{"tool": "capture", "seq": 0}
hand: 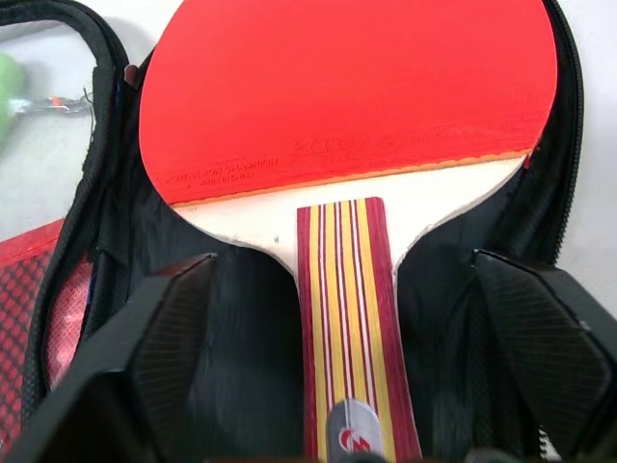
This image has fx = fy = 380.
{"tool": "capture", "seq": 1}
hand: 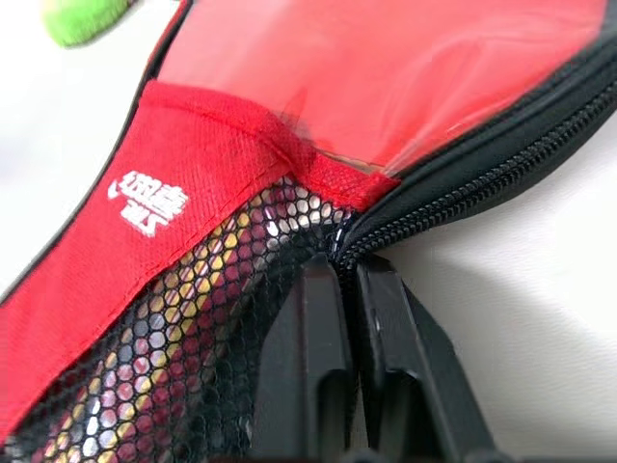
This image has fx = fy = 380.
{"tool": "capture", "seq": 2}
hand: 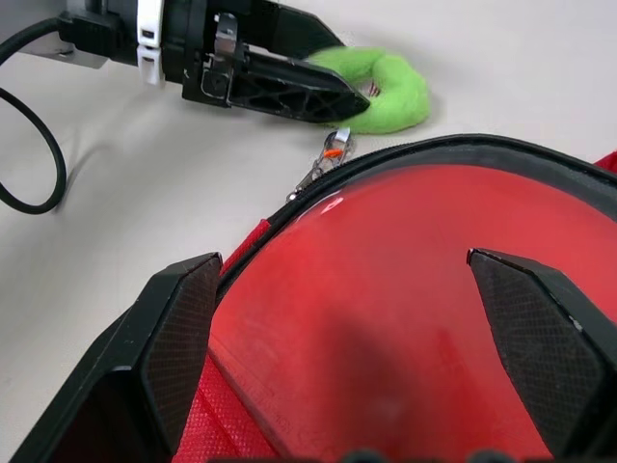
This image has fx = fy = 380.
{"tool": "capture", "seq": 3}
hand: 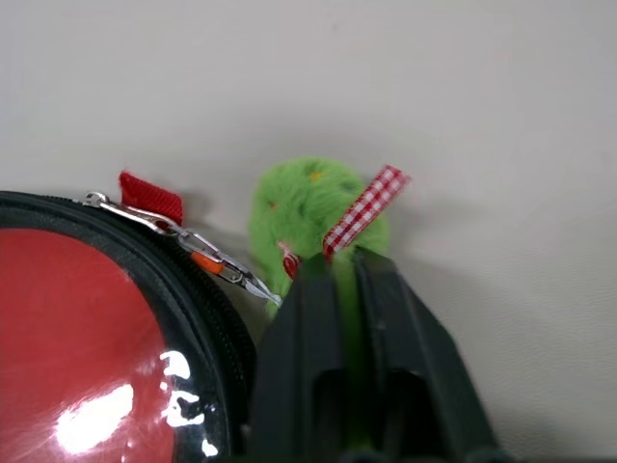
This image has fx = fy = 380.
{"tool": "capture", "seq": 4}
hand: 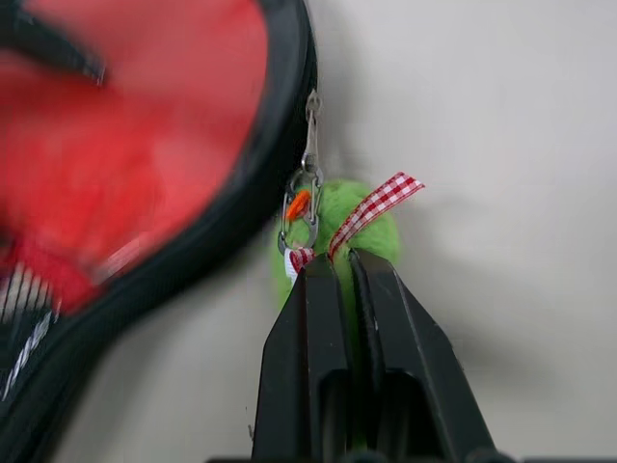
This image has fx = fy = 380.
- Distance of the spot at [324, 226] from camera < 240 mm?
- Yes
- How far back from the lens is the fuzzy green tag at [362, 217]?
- 96 mm
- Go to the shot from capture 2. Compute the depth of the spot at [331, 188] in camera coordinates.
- 174 mm
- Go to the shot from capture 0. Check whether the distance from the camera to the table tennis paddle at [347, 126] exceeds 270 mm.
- No
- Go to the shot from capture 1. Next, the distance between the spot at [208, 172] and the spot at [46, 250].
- 83 mm
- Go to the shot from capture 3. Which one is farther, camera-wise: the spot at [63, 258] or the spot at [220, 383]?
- The spot at [63, 258]
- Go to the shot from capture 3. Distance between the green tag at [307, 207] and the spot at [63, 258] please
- 77 mm
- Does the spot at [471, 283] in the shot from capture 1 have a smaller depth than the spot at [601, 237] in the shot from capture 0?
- Yes
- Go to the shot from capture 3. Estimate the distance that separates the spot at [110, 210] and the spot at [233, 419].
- 72 mm
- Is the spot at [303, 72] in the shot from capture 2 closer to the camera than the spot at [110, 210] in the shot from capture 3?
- No
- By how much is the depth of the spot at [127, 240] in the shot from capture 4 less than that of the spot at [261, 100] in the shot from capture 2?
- 98 mm
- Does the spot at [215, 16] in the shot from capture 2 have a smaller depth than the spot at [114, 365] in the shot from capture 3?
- No
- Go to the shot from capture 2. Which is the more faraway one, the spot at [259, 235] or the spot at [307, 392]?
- The spot at [259, 235]
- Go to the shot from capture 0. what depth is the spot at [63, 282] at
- 148 mm
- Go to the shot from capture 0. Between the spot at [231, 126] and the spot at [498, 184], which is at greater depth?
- The spot at [231, 126]
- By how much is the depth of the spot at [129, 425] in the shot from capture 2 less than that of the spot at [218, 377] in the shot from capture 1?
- 31 mm
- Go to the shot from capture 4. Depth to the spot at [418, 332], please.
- 67 mm
